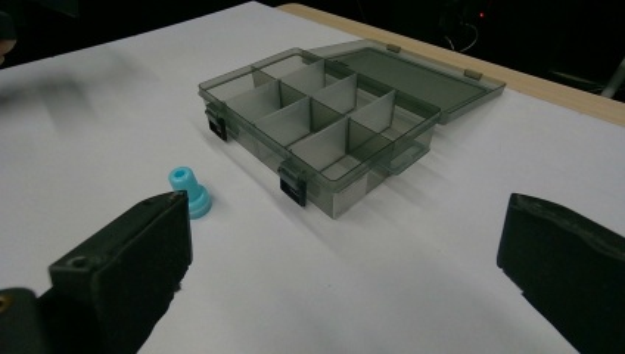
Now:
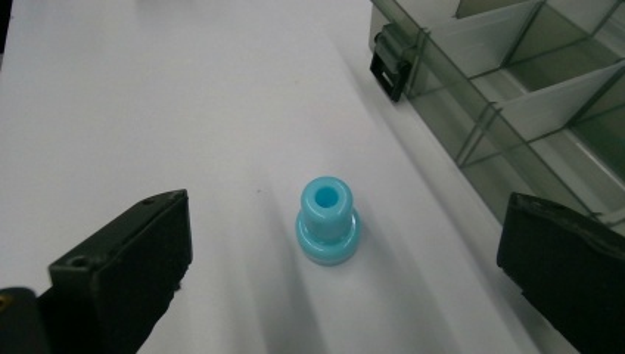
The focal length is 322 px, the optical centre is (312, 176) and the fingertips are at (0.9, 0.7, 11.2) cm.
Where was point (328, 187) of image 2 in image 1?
[181, 170]
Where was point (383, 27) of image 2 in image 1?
[206, 105]
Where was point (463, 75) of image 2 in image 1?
[247, 121]
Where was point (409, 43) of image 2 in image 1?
[218, 109]
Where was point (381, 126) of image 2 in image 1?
[220, 154]
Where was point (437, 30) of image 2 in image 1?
[228, 100]
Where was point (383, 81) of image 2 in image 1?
[218, 132]
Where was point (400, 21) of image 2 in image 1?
[213, 101]
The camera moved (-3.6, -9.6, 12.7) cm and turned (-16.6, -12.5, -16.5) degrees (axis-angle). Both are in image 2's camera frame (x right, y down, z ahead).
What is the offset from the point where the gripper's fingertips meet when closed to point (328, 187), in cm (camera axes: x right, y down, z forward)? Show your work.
Match in image 1: (181, 170)
Lens distortion: small
With the camera's turn undone = (181, 170) rotated by (16.6, 12.5, 16.5) degrees = (272, 50)
Parallax in y = 50 − 187 = -137 px
Pixels from centre = 50 − 176 = -126 px
Depth = (focal length × move down − pixels from centre × move ahead) / parallax = (322 × (-9.6) − (-126) × 12.7) / (-137) = (-3091.2 − (-1600.2)) / (-137) = -1491 / (-137) = 10.9 cm
Right of the camera = (x − centre x) × depth / focal length = (328 − 312) × 10.9 / 322 = 0.5 cm
Down from the camera = (y − centre y) × depth / focal length = (187 − 176) × 10.9 / 322 = 0.4 cm
Offset = (right, down, depth) − fingertips = (0.5, 0.4, 10.9) − (0.9, 0.7, 11.2) = (-0.4, -0.3, -0.3) cm
Between the fingers? yes
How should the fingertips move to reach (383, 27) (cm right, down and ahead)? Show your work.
Match in image 1: (206, 105)
Lens distortion: small
With the camera's turn undone = (206, 105) rotated by (16.6, 12.5, 16.5) degrees = (311, -17)
Parallax in x = 311 − 383 = -72 px
Pixels from centre = 311 − 312 = -1 px
Depth = (focal length × move right − pixels from centre × move ahead) / parallax = (322 × (-3.6) − (-1) × 12.7) / (-72) = (-1159.2 − (-12.7)) / (-72) = -1146.5 / (-72) = 15.9 cm
Right of the camera = (x − centre x) × depth / focal length = (383 − 312) × 15.9 / 322 = 3.5 cm
Down from the camera = (y − centre y) × depth / focal length = (27 − 176) × 15.9 / 322 = -7.4 cm
Offset = (right, down, depth) − fingertips = (3.5, -7.4, 15.9) − (0.9, 0.7, 11.2) = (2.6, -8.1, 4.7) cm
Between the fingers? no
